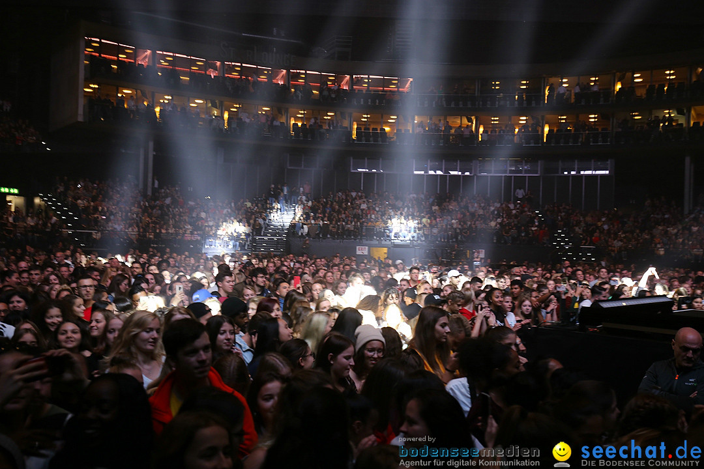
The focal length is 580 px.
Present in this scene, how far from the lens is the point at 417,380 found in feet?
12.5

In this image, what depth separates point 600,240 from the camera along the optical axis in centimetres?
3058

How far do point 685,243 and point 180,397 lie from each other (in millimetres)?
29297

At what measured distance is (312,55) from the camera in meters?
42.3

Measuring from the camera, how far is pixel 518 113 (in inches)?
1583

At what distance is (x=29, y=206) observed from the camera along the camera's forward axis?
113 ft

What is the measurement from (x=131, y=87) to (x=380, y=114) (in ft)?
57.4

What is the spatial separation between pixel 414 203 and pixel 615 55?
55.2 feet

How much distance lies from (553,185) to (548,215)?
6.09 meters

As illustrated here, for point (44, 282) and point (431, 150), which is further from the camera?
point (431, 150)

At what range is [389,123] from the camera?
1726 inches

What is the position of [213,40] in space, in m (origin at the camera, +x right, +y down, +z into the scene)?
(-9.44, -13.26, 39.31)

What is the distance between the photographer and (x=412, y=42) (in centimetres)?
4334

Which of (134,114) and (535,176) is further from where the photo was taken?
(535,176)

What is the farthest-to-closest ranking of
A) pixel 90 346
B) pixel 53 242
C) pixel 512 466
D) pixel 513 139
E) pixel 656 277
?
pixel 513 139
pixel 53 242
pixel 656 277
pixel 90 346
pixel 512 466

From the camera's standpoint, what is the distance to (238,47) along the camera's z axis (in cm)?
3994

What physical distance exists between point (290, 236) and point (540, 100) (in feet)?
67.8

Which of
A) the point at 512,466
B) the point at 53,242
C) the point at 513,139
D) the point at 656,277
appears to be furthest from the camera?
the point at 513,139

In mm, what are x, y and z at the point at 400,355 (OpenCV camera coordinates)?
(419, 1049, 4980)

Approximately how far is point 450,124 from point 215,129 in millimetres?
17419

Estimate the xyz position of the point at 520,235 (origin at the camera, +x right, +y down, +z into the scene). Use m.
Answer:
(9.55, 0.06, 32.72)

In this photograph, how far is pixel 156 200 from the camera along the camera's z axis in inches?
1297

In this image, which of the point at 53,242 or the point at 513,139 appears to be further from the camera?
the point at 513,139
